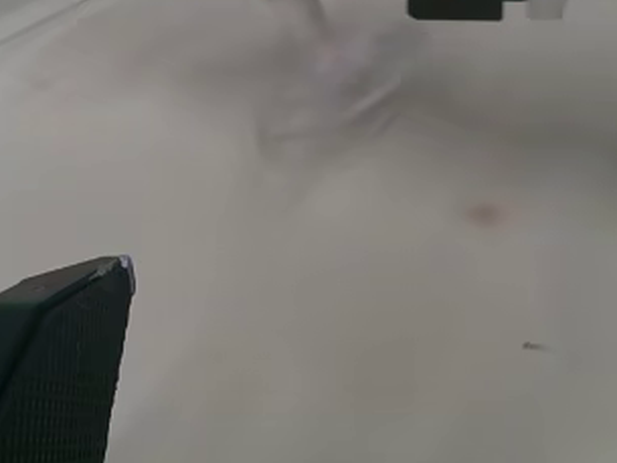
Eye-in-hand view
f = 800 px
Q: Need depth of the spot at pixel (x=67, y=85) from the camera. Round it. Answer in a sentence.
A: The depth is 30cm.
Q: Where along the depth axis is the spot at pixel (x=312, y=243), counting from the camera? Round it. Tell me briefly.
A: Close to 25cm.
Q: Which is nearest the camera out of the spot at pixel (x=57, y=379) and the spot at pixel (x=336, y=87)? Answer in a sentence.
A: The spot at pixel (x=57, y=379) is nearer.
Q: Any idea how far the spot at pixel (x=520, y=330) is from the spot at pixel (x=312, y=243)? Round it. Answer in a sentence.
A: They're about 7cm apart.
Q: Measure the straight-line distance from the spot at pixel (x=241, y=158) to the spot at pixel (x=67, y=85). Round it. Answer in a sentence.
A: I get 8cm.
